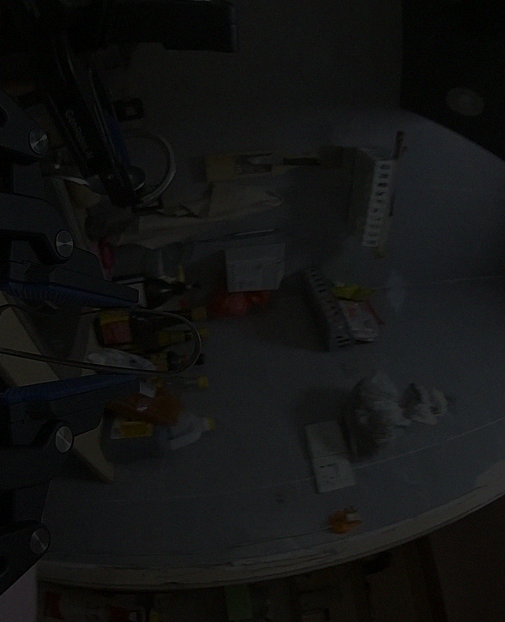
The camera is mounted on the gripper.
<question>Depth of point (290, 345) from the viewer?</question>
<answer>The camera is 974 millimeters from point (290, 345).</answer>
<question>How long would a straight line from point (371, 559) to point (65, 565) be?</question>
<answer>I'd say 1696 millimeters.</answer>
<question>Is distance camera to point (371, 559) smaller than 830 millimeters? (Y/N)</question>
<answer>N</answer>
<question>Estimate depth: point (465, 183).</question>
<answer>908 millimeters.</answer>
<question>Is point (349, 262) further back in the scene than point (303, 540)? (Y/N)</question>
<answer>Y</answer>
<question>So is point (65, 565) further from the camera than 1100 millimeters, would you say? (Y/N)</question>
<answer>N</answer>
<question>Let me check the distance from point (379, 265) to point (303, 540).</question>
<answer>863 millimeters or so.</answer>
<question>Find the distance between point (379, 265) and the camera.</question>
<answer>It's about 1091 millimeters away.</answer>
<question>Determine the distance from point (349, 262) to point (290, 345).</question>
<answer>336 millimeters</answer>
